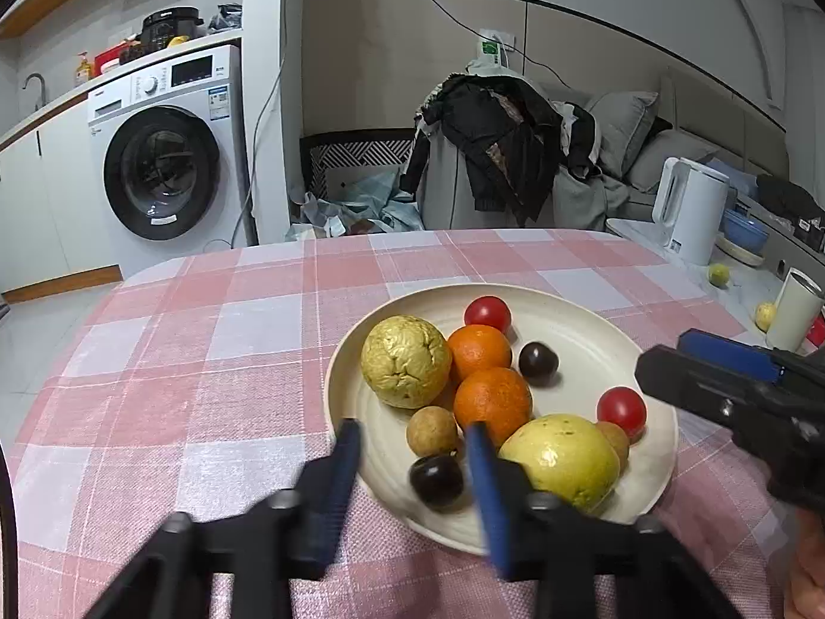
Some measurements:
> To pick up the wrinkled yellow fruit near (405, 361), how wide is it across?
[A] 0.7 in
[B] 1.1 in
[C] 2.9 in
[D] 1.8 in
[D] 1.8 in
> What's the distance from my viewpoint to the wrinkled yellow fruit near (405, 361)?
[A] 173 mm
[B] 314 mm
[A] 173 mm
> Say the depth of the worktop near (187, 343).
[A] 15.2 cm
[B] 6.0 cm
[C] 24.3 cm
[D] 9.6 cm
[C] 24.3 cm
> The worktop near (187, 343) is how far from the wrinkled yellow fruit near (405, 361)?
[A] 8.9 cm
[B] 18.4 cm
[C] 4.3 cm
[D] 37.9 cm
[B] 18.4 cm
